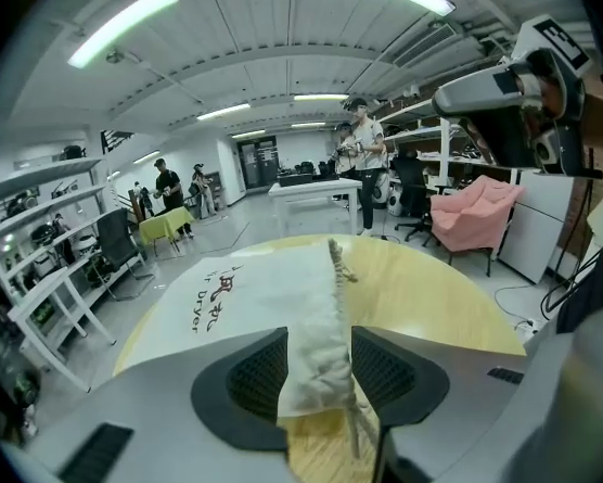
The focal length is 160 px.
the surface at [427, 174] depth value ... 7 feet
the surface at [414, 149] depth value ... 9 feet
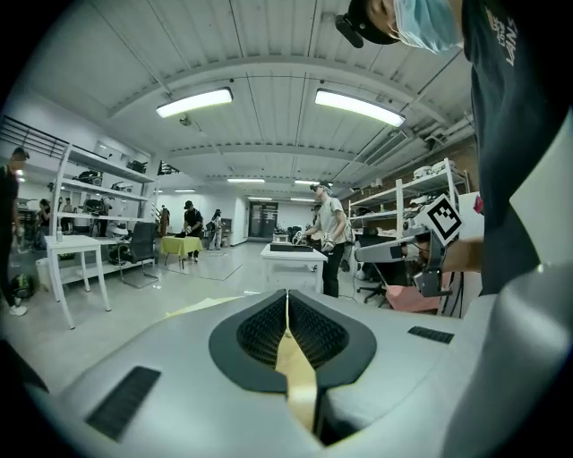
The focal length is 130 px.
the surface at [287, 207] depth value ... 18 feet
the surface at [260, 232] depth value ... 19 feet
